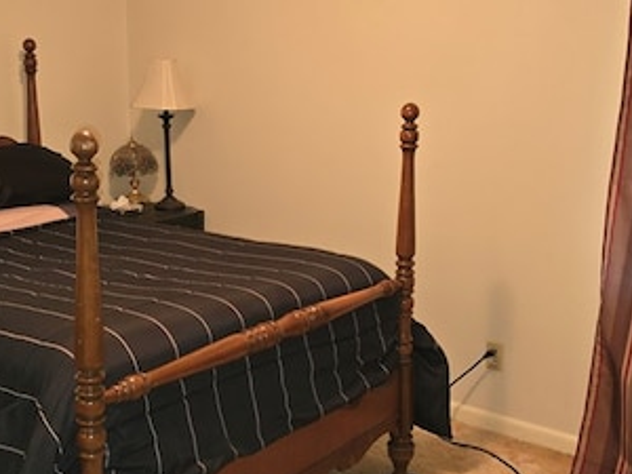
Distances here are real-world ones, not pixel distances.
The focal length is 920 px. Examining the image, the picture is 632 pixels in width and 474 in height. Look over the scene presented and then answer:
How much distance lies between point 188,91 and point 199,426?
2.49 metres

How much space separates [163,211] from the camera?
4.35m

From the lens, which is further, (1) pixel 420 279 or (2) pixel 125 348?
(1) pixel 420 279

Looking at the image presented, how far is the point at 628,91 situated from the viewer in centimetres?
310

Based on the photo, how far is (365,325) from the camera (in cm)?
289

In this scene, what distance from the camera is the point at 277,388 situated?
251 centimetres

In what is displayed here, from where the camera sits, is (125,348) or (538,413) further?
(538,413)

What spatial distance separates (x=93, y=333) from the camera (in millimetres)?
1909

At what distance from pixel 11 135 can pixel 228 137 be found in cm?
101

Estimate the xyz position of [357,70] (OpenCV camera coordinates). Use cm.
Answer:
(17, -70, 387)

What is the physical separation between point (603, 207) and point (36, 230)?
210cm

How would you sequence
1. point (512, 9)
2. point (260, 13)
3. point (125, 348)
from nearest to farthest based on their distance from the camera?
point (125, 348) < point (512, 9) < point (260, 13)

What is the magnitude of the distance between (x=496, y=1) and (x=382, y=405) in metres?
1.55

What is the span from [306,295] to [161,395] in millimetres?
657

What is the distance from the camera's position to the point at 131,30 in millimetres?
4650

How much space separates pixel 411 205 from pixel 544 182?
26.5 inches

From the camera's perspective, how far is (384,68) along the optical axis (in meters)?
3.78

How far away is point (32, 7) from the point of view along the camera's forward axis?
4.21 m

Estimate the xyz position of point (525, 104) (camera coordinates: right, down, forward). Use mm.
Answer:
(767, -487, 3435)

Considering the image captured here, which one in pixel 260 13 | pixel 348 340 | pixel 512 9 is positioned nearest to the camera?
pixel 348 340

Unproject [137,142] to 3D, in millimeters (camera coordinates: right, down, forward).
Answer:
(-927, -492, 4724)

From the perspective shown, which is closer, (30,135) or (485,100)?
(485,100)

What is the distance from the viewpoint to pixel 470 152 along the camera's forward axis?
359cm
